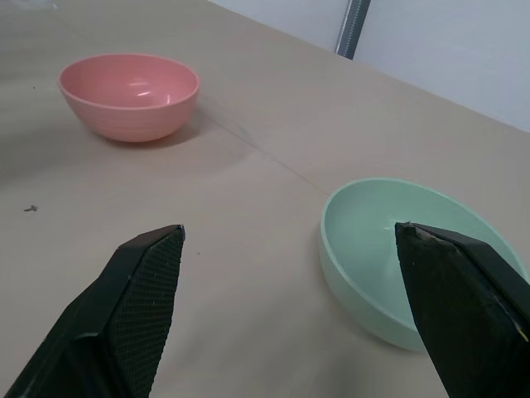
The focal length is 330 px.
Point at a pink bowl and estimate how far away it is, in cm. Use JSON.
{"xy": [131, 97], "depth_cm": 36.0}
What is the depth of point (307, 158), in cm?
34.9
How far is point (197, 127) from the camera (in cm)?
36.0
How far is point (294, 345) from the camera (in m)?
0.192
